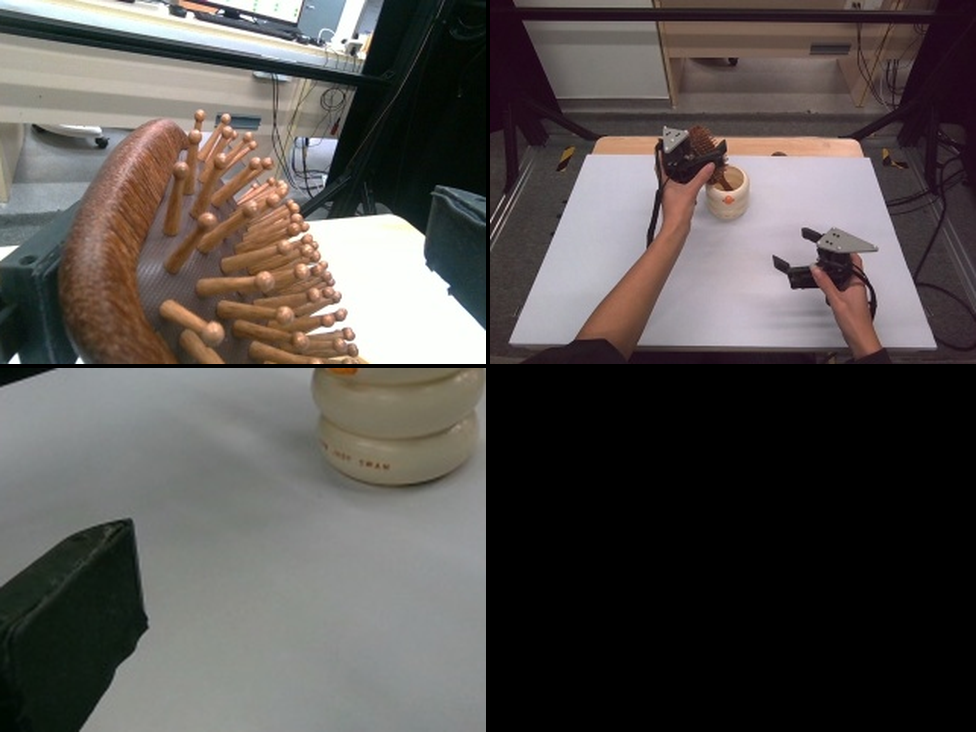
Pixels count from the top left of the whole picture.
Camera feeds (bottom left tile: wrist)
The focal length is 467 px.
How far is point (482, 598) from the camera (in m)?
0.212
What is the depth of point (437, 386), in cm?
24.6
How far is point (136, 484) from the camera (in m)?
0.314
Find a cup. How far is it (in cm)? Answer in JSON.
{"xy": [396, 388], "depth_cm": 24.5}
